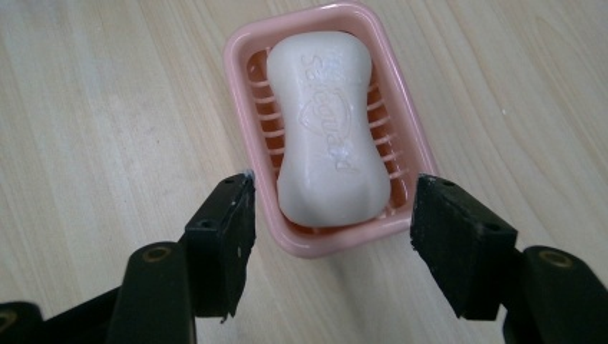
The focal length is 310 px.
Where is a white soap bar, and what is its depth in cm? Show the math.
Pixel: (334, 182)
Edge pixels: (320, 31), (337, 225)
Apparent span = √((337 − 320)² + (225 − 31)²) = 195 px
Real span ≈ 8.9 cm
Depth = focal length × real span / apparent span = 310 × 8.9 / 195 = 14.1 cm
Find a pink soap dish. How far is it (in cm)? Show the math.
Pixel: (344, 16)
Edge pixels: (247, 151), (410, 102)
Apparent span = √((410 − 247)² + (151 − 102)²) = 170 px
Real span ≈ 8.2 cm
Depth = focal length × real span / apparent span = 310 × 8.2 / 170 = 15.0 cm
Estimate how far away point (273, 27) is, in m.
0.158
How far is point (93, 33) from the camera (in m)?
0.192
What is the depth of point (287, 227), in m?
0.142
